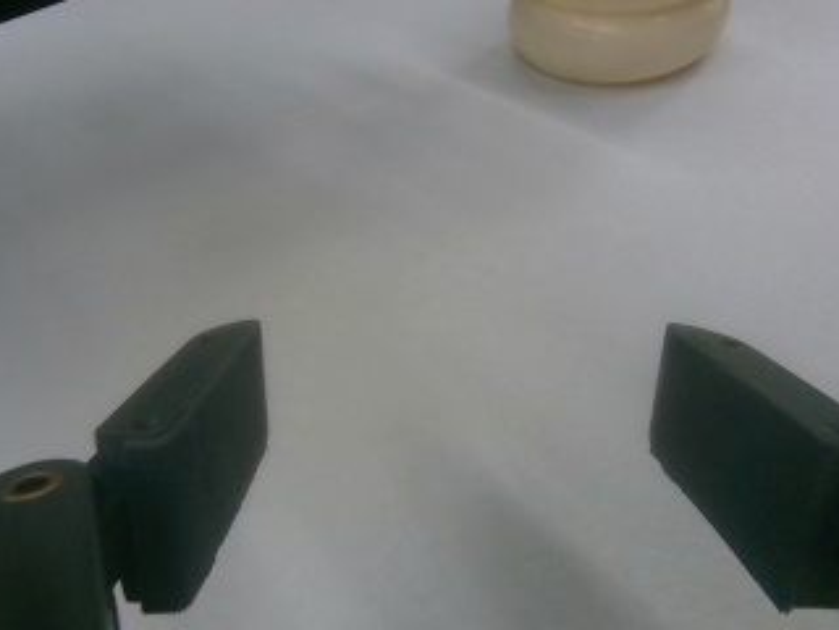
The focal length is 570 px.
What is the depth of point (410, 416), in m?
0.170
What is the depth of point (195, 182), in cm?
26.1
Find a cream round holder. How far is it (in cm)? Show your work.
Pixel: (591, 40)
Opposite edges: (515, 42), (711, 42)
Apparent span = 711 - 515 = 196 px
Real span ≈ 9.0 cm
Distance = focal length × real span / apparent span = 570 × 9.0 / 196 = 26.2 cm
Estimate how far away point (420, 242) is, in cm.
21.7
